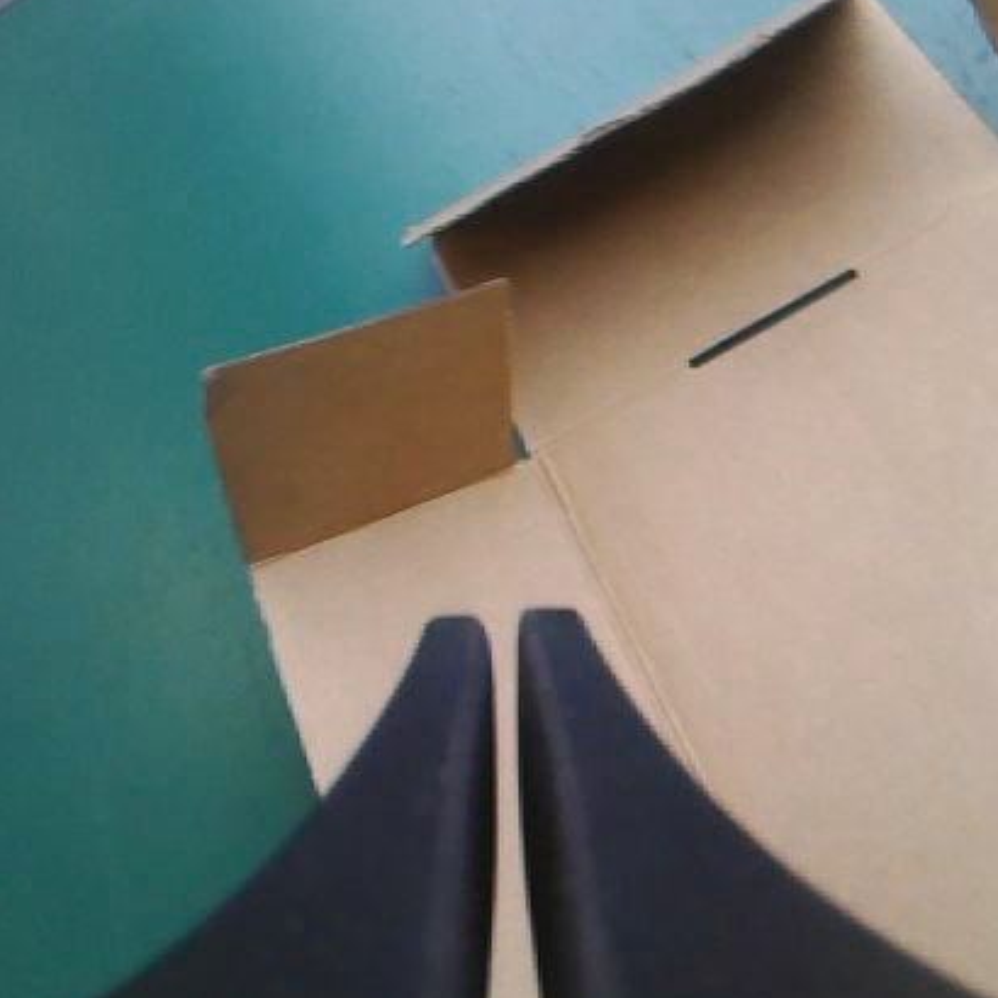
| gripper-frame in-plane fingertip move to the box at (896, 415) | right 5.0 inches and down 2.7 inches |
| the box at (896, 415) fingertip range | 11.1 inches |
